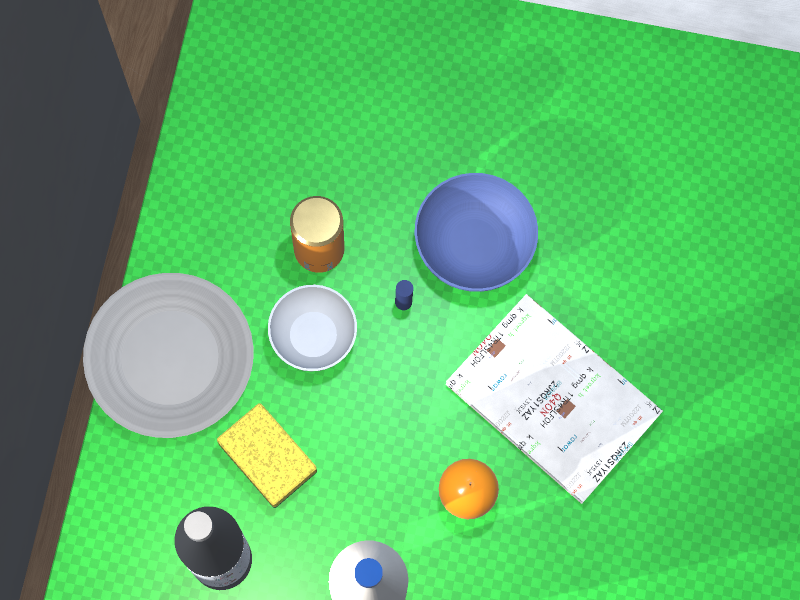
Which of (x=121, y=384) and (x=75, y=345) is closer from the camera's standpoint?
(x=121, y=384)

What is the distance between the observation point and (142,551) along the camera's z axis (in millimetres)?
2105

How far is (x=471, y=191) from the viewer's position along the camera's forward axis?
221.8 cm

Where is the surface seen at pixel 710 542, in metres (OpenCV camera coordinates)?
(0.388, 0.303, 2.121)

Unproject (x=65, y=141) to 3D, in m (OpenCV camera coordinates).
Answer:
(-0.514, -0.244, 2.608)

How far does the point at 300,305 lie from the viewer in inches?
85.87

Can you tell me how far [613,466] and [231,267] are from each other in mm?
553

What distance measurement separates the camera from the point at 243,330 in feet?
7.097

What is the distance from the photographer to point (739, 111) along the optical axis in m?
2.276

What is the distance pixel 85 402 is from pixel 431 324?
1007 mm

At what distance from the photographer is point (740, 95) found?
7.489 ft

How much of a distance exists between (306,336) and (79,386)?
3.077 ft

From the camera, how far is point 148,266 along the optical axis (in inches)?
86.78

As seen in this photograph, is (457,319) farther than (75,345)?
No

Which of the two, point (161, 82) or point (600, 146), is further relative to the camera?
point (161, 82)

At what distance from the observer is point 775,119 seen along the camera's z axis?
2274mm

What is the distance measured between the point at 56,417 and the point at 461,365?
1011 mm
